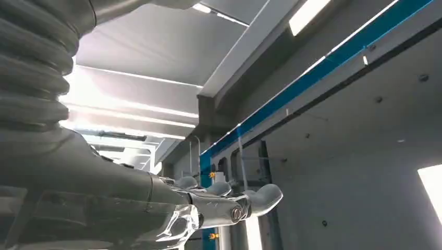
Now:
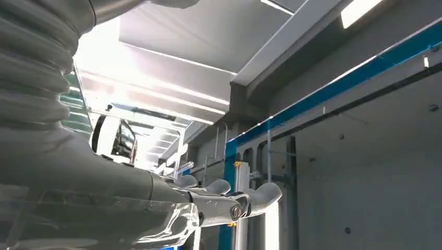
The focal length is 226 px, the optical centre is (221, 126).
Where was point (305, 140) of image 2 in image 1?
[275, 143]
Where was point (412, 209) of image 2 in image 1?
[375, 192]
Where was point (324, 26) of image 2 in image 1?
[277, 35]
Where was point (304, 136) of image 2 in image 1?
[274, 139]
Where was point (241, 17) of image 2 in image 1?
[199, 32]
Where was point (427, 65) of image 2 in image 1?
[366, 63]
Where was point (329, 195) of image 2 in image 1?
[303, 192]
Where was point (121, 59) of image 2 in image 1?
[81, 82]
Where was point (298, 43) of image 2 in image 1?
[256, 52]
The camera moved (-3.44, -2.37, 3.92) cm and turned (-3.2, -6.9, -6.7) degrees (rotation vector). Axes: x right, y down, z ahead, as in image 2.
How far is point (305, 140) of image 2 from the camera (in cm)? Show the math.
In image 1: (275, 143)
Lens distortion: small
Without the rotation = (275, 143) rotated by (3.2, 6.9, 6.7) degrees = (303, 139)
Disparity in x = 303 - 305 = -2 px, too small to triangulate
Depth ≈ 366.4 cm
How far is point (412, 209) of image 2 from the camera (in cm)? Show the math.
In image 1: (375, 192)
Lens distortion: small
Without the rotation = (375, 192) rotated by (3.2, 6.9, 6.7) degrees = (406, 204)
Disparity in x = 406 - 412 = -6 px, too small to triangulate
Depth ≈ 224.2 cm
